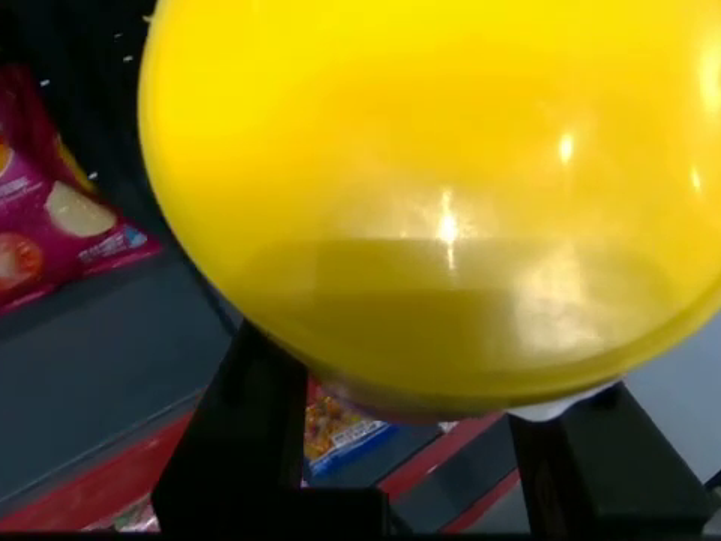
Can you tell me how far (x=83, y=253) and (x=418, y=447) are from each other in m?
0.528

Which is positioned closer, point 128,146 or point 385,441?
point 128,146

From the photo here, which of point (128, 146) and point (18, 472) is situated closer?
point (18, 472)

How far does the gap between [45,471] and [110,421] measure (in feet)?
0.145

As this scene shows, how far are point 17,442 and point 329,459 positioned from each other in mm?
440

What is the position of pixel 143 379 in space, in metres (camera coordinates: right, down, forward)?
(-0.151, 0.076, 0.341)

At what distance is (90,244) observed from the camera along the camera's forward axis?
15.65 inches

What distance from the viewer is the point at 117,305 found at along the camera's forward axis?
15.40 inches

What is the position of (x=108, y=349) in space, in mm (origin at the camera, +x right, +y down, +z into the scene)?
(-186, 58, 362)

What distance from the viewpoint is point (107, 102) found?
0.464 metres

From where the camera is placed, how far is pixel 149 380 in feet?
1.113

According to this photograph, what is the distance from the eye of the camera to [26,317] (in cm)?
38.9

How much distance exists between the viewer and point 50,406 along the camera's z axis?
0.332m

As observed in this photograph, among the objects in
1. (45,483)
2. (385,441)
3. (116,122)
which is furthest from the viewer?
(385,441)

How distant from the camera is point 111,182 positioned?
496 millimetres

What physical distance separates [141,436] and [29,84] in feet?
1.006

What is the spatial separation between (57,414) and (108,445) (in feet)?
0.163

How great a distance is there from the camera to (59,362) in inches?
14.07

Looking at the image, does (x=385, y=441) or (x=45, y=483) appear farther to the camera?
(x=385, y=441)

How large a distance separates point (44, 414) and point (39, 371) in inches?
1.50

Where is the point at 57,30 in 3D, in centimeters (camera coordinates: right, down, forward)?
(-25.8, -20.4, 41.7)

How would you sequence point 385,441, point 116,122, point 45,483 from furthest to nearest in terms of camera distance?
1. point 385,441
2. point 116,122
3. point 45,483

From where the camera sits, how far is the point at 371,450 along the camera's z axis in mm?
715
